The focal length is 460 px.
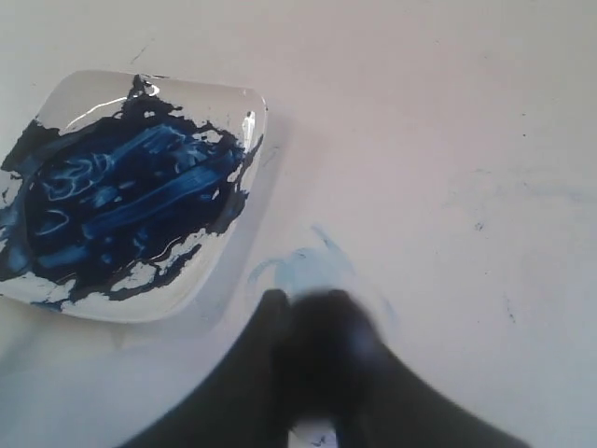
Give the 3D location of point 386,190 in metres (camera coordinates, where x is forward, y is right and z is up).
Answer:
(0.385, 0.074, 0.011)

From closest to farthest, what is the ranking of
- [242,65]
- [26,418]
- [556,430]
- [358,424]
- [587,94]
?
1. [358,424]
2. [556,430]
3. [26,418]
4. [587,94]
5. [242,65]

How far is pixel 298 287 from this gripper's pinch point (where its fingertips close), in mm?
232

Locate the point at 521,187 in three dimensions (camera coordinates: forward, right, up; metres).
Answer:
(0.372, 0.180, 0.013)

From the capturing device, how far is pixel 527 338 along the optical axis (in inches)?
12.29

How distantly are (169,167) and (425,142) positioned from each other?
0.230 m

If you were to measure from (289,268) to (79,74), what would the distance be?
1.068 feet

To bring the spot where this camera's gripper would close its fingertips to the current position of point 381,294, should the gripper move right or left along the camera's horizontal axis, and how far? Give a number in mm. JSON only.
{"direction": "right", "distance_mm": 60}

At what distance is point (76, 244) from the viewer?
386 millimetres

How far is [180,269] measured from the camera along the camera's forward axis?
35.9cm

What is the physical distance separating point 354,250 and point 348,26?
0.876 feet

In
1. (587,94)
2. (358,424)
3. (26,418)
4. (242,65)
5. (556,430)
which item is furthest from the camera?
(242,65)

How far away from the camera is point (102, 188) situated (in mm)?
414

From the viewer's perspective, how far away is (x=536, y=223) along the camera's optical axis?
1.162ft

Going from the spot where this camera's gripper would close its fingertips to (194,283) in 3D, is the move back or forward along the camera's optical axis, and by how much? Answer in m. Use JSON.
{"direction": "forward", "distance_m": 0.217}

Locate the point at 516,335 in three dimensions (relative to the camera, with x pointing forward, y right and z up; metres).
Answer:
(0.314, 0.148, -0.089)

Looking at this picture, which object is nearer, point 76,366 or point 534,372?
point 534,372

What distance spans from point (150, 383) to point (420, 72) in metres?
0.360

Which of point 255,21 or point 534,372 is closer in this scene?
point 534,372

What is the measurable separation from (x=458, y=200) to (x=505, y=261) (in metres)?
0.060

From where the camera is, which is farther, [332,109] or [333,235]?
[332,109]

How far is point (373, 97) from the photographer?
44.1 centimetres

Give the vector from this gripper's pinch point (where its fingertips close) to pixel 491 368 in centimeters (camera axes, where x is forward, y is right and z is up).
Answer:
(18.5, 12.6, -7.5)

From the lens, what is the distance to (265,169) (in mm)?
412

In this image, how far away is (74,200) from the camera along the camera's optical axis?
41.1 centimetres

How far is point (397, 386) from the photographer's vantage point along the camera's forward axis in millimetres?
73

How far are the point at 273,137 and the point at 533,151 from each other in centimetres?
22.4
